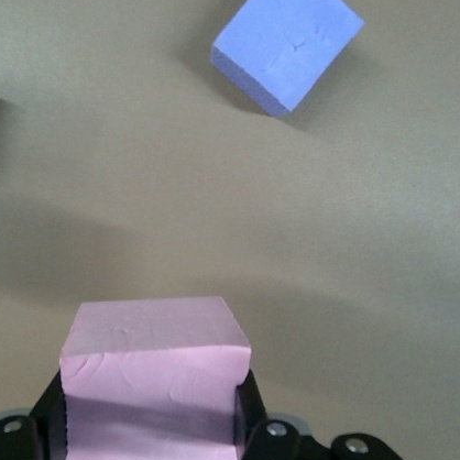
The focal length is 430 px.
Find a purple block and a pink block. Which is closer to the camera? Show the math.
Purple block: at (293, 26), depth ≈ 23.7 cm
Pink block: at (153, 368), depth ≈ 13.6 cm
Compare the depths: 13.6 < 23.7
Closer to the camera: pink block
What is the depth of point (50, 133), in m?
0.31
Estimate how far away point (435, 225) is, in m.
0.32
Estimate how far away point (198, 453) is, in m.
0.14
